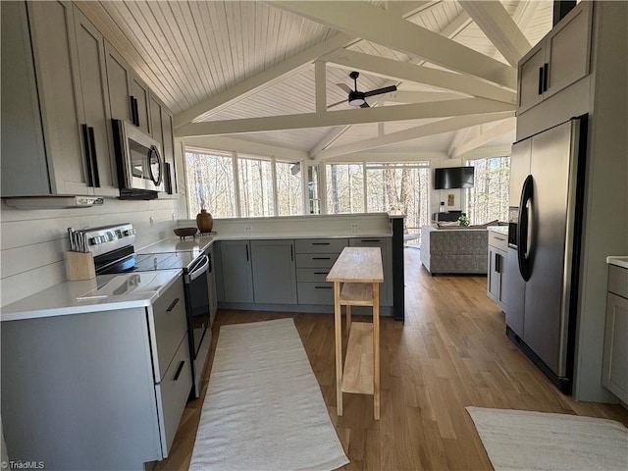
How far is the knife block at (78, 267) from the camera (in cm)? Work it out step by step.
Endpoints: (66, 265), (94, 265)
Actual span ≈ 16.5 cm
Apparent span = 94 - 66 = 28 px
Focal length ≈ 310 px
Depth = focal length * actual span / apparent span = 310 * 16.5 / 28 = 182.7 cm
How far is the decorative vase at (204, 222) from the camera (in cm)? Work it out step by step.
Endpoints: (204, 209), (204, 233)
Actual span ≈ 29.8 cm
Apparent span = 233 - 209 = 24 px
Depth = focal length * actual span / apparent span = 310 * 29.8 / 24 = 384.9 cm
